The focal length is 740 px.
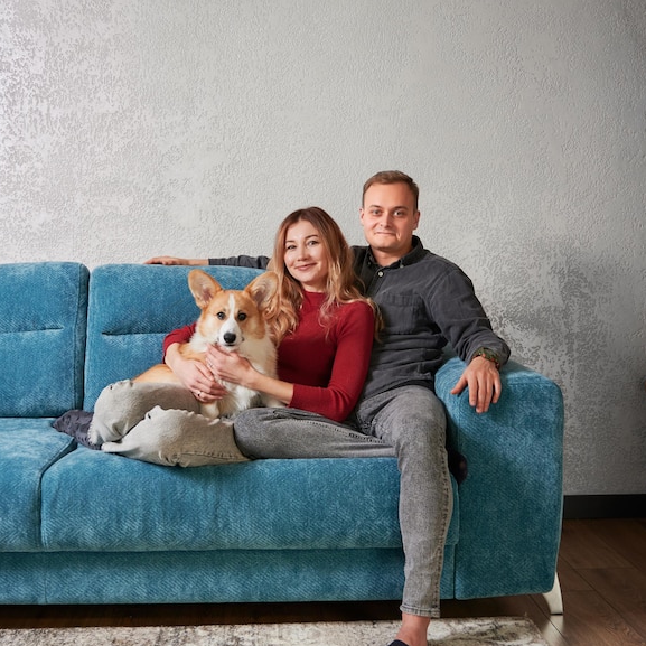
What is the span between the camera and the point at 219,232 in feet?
8.73

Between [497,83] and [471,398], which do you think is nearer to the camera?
[471,398]

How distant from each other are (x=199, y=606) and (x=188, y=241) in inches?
50.6

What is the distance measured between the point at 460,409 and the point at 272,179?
4.08 ft

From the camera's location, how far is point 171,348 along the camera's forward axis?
2073mm

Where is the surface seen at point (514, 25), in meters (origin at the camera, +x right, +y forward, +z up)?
(0.69, 2.65, 1.07)

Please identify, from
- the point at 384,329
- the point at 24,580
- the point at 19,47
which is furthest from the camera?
the point at 19,47

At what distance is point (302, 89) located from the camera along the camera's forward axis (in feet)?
8.64

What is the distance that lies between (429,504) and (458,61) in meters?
1.71

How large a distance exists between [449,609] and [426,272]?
3.03 ft

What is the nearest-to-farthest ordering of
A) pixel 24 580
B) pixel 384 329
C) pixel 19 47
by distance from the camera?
pixel 24 580 < pixel 384 329 < pixel 19 47

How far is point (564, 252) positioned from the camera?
2720 mm

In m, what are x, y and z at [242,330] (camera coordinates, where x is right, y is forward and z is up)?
(-0.22, 1.97, -0.02)

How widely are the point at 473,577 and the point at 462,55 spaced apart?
1.81m

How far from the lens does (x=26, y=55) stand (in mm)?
2585

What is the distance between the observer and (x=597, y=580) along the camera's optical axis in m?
2.11

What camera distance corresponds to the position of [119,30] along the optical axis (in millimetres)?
2589

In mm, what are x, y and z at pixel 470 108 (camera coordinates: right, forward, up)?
(535, 2668, 778)

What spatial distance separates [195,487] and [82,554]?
33 centimetres

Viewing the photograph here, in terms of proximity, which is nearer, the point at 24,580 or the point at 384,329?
the point at 24,580

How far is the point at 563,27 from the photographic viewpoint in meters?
2.66

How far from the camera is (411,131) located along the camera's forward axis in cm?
266

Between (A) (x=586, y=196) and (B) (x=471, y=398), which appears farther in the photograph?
(A) (x=586, y=196)
